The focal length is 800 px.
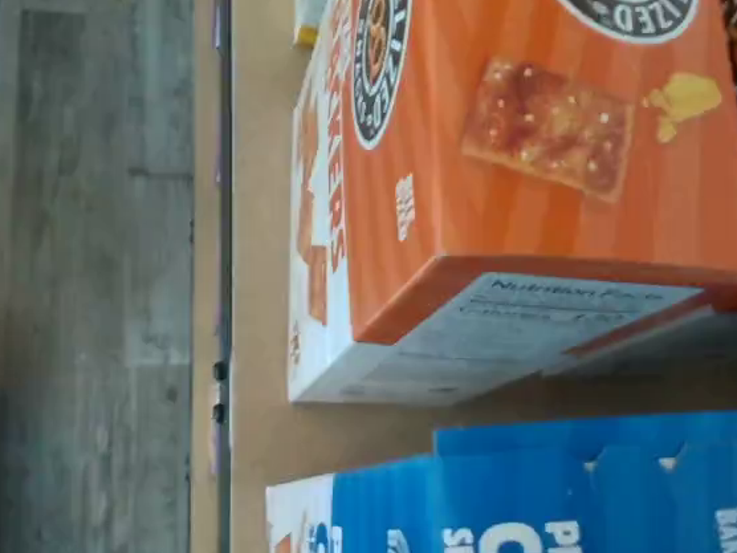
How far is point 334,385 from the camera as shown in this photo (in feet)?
0.96

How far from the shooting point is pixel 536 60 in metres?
0.16

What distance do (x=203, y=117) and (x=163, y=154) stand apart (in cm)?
8.0

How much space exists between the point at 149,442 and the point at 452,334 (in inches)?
34.42

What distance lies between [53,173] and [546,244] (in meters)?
1.04

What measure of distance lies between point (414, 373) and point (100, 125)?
0.96 meters

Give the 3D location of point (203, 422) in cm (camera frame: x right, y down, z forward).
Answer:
(-19.7, 17.4, 96.3)

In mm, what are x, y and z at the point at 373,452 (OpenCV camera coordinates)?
(2, 75, 340)

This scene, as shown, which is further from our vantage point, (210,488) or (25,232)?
(25,232)

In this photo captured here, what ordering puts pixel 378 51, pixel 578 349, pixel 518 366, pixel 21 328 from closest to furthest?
pixel 378 51 < pixel 578 349 < pixel 518 366 < pixel 21 328

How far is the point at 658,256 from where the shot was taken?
15.3 cm

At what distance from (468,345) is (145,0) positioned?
1.10m

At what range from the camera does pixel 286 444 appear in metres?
0.34

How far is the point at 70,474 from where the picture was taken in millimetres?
979

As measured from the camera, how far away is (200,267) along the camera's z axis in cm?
102.3

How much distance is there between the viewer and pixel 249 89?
1.243 feet

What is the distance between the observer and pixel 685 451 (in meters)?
0.14

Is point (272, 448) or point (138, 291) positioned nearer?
point (272, 448)

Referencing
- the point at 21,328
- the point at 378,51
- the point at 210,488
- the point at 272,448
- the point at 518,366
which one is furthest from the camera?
the point at 21,328

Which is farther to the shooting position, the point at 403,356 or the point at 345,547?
the point at 403,356

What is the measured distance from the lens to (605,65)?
163mm

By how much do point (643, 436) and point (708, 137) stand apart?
68 millimetres

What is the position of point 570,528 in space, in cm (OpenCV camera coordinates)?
(3.2, 4.0, 12.7)
